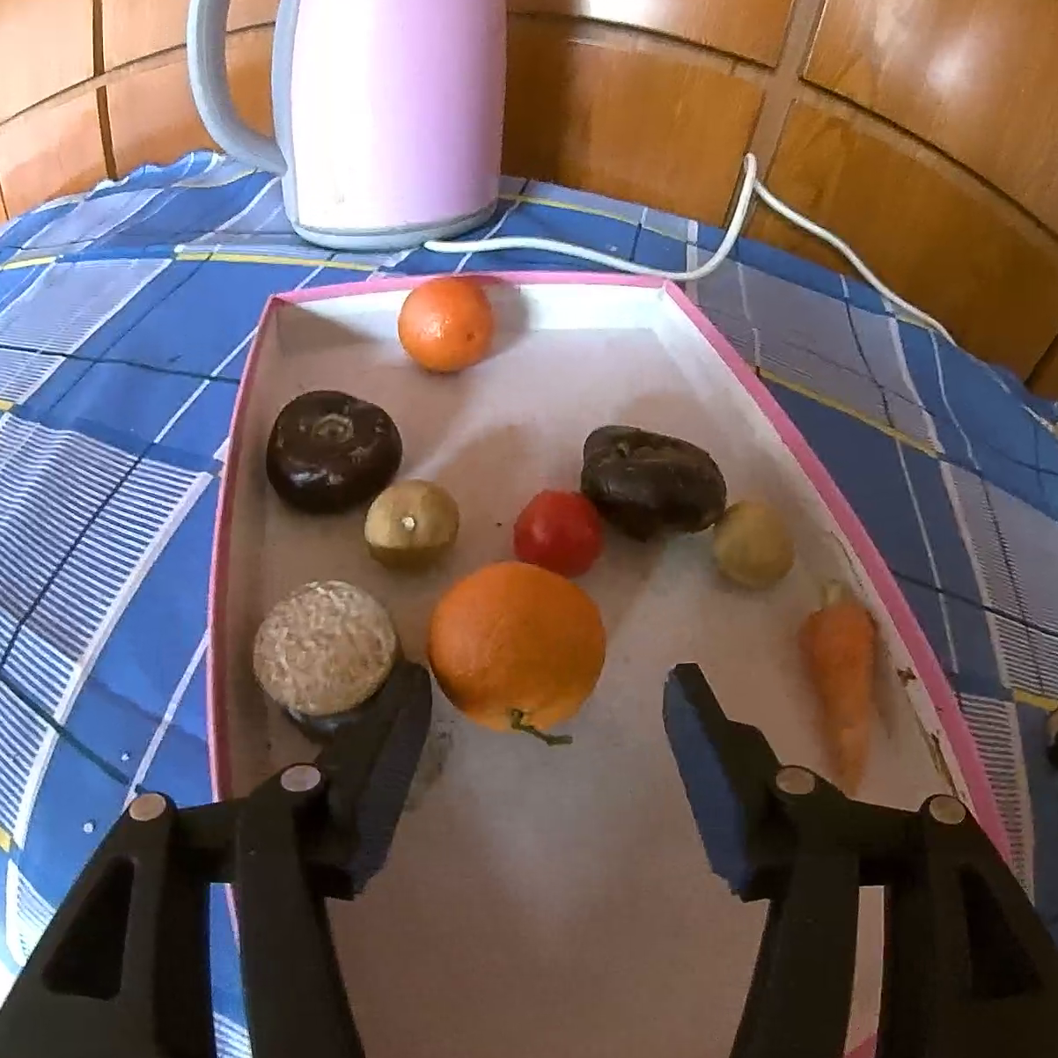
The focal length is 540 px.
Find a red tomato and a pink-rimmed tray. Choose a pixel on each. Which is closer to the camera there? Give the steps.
Red tomato: pixel (559, 532), depth ≈ 14.8 cm
Pink-rimmed tray: pixel (805, 455), depth ≈ 17.7 cm
Depths: 14.8 < 17.7
Closer: red tomato
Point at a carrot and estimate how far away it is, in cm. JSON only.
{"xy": [845, 666], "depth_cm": 14.2}
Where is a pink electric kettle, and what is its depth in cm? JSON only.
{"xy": [396, 77], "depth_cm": 20.4}
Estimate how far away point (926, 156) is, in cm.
28.9
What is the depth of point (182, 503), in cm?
16.1
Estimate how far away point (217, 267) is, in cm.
26.5
